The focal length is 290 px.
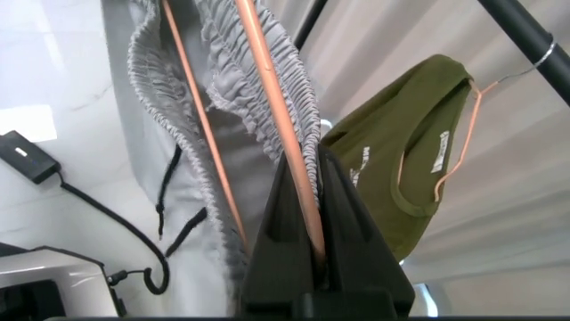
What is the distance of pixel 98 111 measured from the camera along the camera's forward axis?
1.24m

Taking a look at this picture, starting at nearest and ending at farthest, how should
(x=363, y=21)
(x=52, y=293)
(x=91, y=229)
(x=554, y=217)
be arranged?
(x=52, y=293) → (x=554, y=217) → (x=91, y=229) → (x=363, y=21)

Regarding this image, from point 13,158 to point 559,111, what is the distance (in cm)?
175.6

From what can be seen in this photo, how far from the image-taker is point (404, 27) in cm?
115.0

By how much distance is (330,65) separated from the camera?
5.116 feet

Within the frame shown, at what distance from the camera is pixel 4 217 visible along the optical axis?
37.07 inches

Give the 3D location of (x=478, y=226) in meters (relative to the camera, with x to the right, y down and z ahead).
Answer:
(0.736, 0.258, 1.071)

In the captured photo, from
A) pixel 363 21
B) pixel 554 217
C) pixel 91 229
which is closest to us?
pixel 554 217

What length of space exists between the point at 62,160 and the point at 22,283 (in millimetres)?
535

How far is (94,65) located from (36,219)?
739 mm

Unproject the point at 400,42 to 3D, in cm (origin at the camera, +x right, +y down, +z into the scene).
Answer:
(48.6, -48.6, 119.3)

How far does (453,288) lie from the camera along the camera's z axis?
48.04 inches

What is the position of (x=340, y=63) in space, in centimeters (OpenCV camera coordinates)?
(29.5, -49.3, 149.1)

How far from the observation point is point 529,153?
35.10 inches

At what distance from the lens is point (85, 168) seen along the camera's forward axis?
43.75 inches

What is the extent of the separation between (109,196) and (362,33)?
4.213ft

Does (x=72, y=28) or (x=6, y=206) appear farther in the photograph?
(x=72, y=28)

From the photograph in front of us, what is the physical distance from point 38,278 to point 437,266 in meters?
1.39

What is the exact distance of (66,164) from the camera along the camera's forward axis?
108.9cm

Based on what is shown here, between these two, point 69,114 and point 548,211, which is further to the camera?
point 69,114

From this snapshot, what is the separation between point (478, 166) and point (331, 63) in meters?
0.87

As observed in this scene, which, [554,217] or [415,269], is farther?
[415,269]

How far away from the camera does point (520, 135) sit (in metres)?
0.90
